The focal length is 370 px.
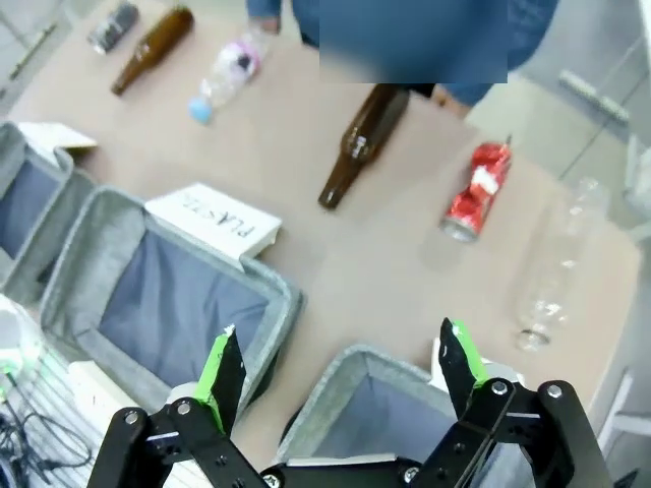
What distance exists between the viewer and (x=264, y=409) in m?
0.423

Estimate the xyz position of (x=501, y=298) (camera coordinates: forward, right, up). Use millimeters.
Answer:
(442, 227, -59)

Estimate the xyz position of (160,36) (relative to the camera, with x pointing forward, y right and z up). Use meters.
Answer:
(0.504, -0.276, 0.361)

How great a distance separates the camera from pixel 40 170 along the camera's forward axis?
50.2 cm

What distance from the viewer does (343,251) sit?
46.1 centimetres

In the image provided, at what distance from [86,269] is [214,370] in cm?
41.9

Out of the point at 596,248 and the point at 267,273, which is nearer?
the point at 267,273

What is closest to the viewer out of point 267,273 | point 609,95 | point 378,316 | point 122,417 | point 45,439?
point 122,417

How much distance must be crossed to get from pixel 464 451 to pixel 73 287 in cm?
50.1

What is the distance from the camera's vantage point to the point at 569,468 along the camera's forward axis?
6.5cm

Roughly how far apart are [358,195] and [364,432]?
296mm

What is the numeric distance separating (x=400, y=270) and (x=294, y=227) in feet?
0.471

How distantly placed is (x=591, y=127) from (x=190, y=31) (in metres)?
1.820

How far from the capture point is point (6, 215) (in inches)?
19.03

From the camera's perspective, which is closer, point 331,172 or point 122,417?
point 122,417

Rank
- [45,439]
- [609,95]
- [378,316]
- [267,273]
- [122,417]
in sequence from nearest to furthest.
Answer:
[122,417], [267,273], [378,316], [45,439], [609,95]

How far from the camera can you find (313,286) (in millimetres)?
454

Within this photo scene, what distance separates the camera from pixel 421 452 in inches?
15.67

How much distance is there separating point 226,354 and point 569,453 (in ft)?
0.376

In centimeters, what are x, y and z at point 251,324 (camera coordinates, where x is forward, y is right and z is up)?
(43.9, -9.0, -8.8)

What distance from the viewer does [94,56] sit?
1.844 ft

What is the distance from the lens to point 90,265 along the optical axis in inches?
16.91

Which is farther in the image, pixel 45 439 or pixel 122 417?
pixel 45 439
